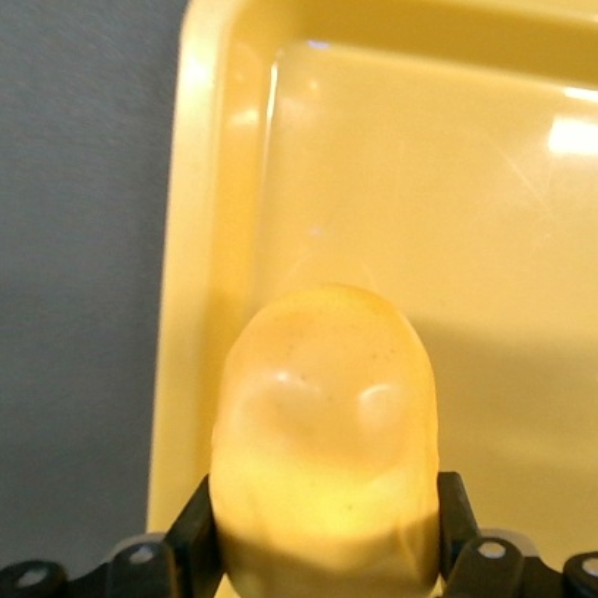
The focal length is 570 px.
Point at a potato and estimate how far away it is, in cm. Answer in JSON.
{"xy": [324, 436], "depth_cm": 13.0}
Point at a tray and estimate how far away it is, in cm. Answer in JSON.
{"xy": [575, 166], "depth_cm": 21.3}
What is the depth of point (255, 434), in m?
0.133
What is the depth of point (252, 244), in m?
0.202
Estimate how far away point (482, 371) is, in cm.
22.3
